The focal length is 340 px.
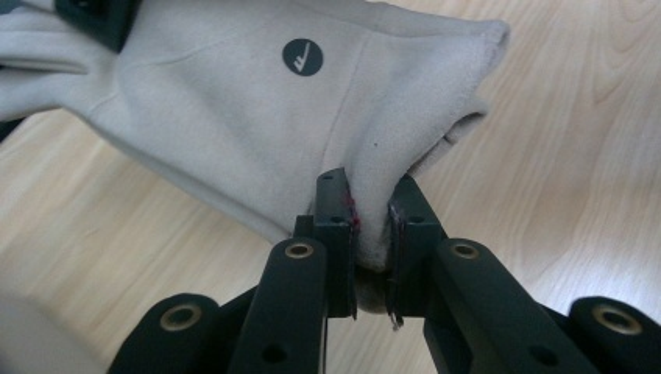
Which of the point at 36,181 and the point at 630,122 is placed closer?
the point at 630,122

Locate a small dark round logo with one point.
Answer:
(303, 56)

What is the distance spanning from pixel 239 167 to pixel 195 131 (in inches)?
0.96

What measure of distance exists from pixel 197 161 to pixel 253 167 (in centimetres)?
2.2

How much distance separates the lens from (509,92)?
0.231m

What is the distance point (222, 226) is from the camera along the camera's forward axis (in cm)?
23.9

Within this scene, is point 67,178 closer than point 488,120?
No

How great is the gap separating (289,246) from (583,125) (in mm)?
220

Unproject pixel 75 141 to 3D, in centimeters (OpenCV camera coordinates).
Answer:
(-24.5, -4.5, 32.2)

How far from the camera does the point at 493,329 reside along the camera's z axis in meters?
0.051

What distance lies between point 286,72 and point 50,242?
268mm

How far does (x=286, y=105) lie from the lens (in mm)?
126

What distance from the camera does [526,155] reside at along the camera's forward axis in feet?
0.686

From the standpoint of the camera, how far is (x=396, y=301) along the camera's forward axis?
83 millimetres

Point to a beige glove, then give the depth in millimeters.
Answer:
(258, 117), 125 millimeters

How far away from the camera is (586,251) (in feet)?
0.584

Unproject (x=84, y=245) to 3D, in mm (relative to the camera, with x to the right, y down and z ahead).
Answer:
(-192, 45, 262)

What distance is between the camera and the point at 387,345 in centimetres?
18.1
